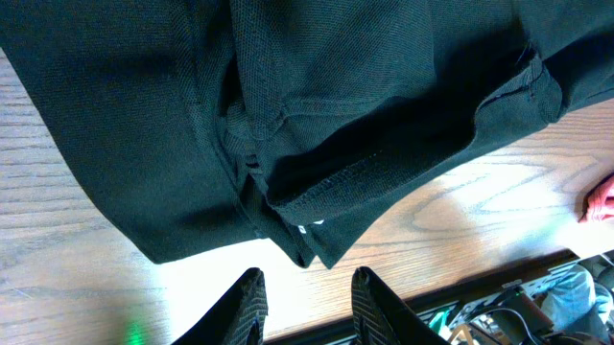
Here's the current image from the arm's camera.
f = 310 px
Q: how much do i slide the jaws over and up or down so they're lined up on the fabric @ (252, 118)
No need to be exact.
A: 2 centimeters to the left / 3 centimeters up
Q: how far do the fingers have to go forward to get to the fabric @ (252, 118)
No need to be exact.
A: 6 centimeters
